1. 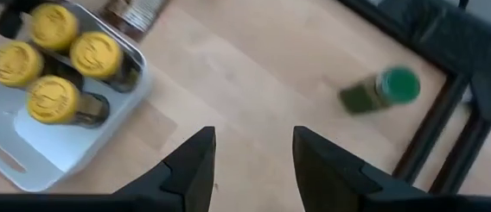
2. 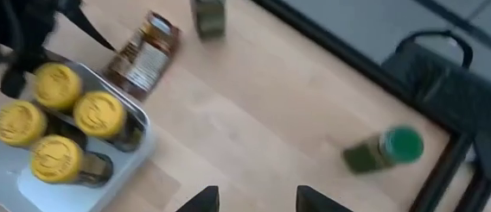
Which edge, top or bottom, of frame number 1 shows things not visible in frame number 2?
Bottom
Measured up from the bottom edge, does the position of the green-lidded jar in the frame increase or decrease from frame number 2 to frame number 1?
Increase
